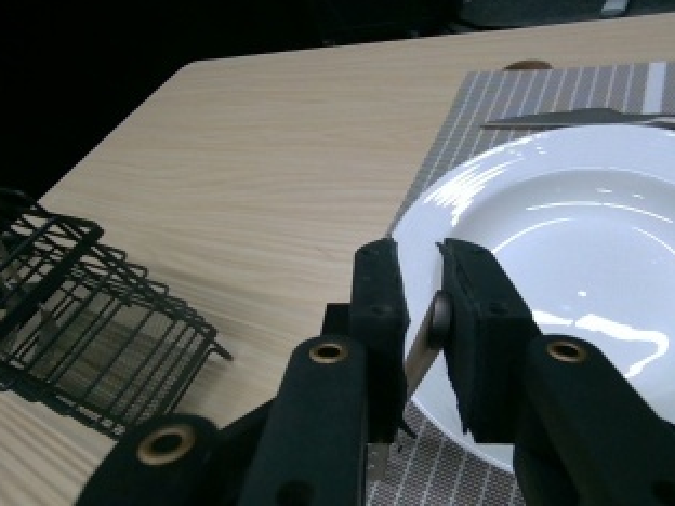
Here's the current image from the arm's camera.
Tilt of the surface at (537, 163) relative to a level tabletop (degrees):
20°
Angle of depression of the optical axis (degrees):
43°
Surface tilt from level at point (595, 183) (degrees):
49°
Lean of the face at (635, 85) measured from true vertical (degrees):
89°
